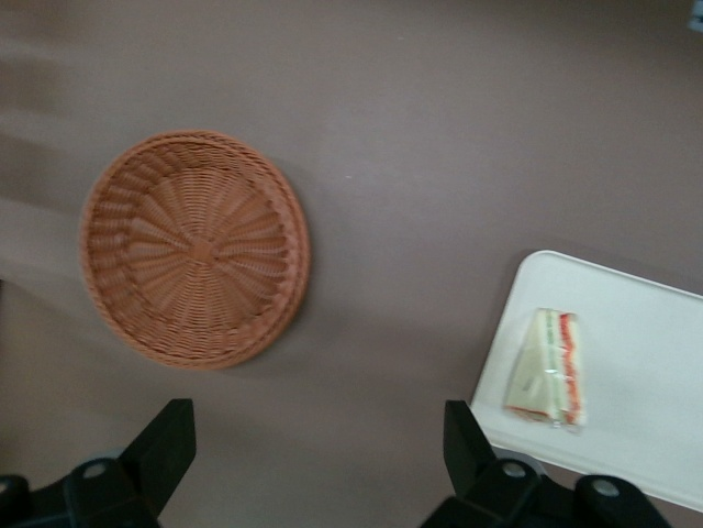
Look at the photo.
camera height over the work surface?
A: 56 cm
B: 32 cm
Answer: A
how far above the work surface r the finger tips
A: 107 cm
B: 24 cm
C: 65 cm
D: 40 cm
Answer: D
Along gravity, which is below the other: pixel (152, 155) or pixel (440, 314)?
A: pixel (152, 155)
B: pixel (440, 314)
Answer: B
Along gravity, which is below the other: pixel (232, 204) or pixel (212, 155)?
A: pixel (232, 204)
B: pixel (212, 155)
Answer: A
